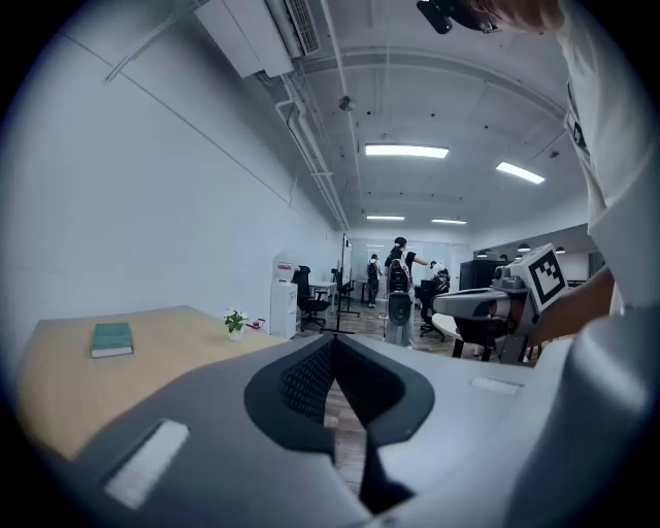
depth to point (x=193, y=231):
95.3 centimeters
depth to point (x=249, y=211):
154.2 centimeters
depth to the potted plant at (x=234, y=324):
56.9 centimeters
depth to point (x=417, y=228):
443.4 centimeters
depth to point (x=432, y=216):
437.0 centimeters
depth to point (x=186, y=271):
91.6 centimeters
